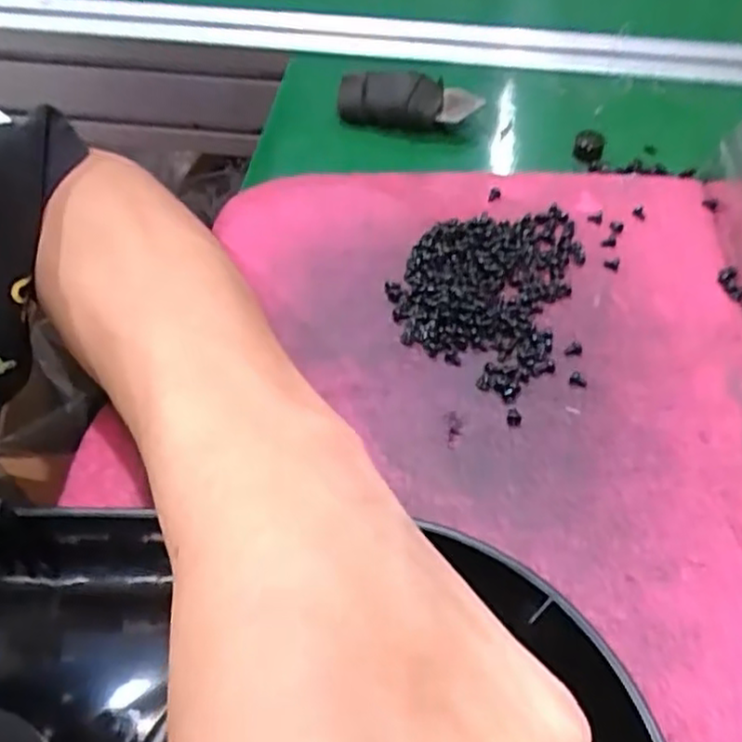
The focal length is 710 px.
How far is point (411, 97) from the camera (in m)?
0.351
